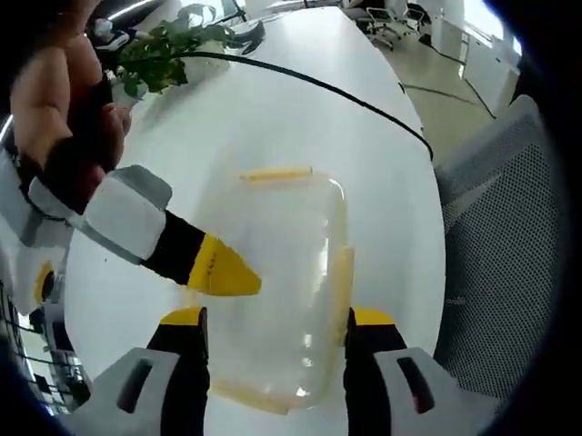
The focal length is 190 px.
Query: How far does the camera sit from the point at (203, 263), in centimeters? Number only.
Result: 7
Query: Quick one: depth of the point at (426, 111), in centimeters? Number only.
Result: 112
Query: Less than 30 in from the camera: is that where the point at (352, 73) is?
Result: Yes
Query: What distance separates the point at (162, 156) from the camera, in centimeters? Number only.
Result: 36
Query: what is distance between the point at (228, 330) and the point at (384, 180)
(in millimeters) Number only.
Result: 249
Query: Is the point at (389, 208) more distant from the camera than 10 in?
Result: No
